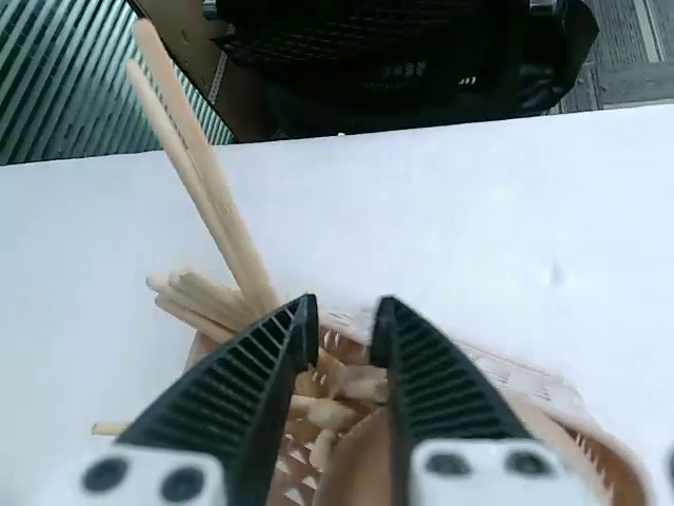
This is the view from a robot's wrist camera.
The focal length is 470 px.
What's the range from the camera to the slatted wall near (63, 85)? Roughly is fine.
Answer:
That's 33 in.
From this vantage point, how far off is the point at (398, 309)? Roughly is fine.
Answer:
About 5 in from the camera.
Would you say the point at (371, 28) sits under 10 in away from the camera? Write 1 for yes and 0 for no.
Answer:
0
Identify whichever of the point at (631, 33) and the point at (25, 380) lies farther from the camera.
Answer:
The point at (631, 33) is more distant.
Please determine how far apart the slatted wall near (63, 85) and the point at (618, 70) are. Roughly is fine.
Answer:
Around 49 in, point to point.
